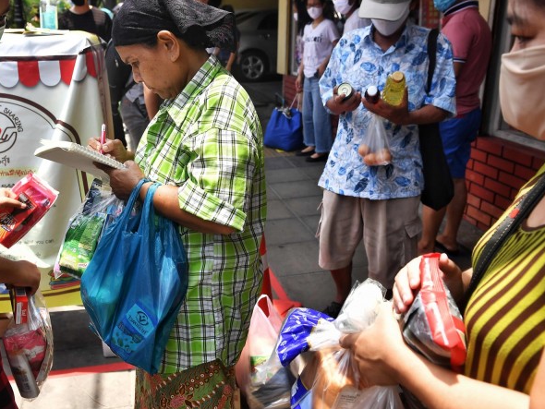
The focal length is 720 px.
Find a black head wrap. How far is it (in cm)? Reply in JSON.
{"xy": [171, 18], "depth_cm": 203.8}
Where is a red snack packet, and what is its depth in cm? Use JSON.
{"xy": [435, 318], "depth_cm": 152.8}
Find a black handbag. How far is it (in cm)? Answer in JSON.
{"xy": [434, 150], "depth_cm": 305.0}
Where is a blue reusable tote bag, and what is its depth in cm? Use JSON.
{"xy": [137, 283], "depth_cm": 199.1}
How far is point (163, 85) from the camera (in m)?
2.12
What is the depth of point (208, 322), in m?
2.05
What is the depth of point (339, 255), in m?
3.35
